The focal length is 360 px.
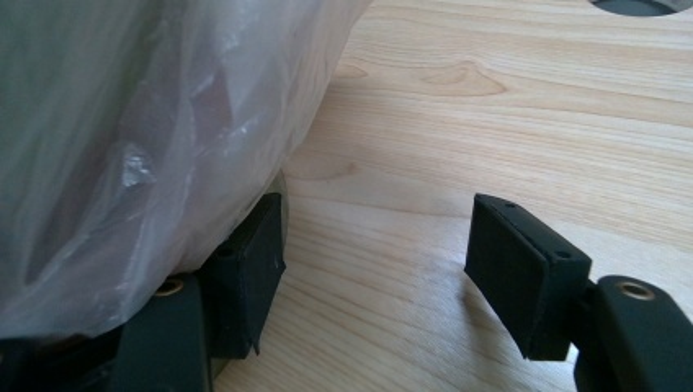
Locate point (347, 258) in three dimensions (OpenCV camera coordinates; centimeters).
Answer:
(0.0, 2.3, 12.8)

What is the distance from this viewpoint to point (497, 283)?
82 millimetres

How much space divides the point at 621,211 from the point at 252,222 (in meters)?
0.119

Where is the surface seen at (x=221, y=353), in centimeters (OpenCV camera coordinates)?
(-2.5, 3.2, 7.2)

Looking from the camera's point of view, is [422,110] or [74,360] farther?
[422,110]

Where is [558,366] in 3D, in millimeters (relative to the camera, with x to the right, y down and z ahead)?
(57, 46, 95)

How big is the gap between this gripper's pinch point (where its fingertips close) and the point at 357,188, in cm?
3.3

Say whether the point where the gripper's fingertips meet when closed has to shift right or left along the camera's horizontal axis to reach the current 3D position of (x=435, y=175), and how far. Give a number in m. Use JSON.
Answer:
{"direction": "right", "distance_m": 0.026}

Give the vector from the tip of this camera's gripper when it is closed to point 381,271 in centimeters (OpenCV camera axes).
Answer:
(0.3, 2.0, 1.0)

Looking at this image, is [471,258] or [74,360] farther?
[471,258]

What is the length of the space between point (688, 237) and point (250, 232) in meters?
0.130

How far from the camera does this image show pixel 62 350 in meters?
0.059

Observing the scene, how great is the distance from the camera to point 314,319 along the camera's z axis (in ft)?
0.387

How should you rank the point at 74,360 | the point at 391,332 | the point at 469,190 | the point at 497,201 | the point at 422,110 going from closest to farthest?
the point at 74,360, the point at 497,201, the point at 391,332, the point at 469,190, the point at 422,110

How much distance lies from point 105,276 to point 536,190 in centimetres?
13.0

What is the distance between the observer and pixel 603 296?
0.199 feet

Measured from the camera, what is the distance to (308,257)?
131mm

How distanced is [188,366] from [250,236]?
0.103 ft

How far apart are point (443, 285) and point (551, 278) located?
0.172 ft

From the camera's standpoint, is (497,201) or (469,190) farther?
(469,190)

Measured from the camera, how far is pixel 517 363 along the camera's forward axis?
0.327 ft

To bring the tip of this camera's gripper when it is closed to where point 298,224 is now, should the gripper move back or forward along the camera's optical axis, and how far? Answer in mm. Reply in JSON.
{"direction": "forward", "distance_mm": 28}

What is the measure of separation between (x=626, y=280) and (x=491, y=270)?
2.6 cm

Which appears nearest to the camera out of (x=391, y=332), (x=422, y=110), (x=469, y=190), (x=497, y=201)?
(x=497, y=201)

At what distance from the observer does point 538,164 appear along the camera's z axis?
0.133 m

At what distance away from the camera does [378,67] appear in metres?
0.182

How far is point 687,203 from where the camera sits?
114mm
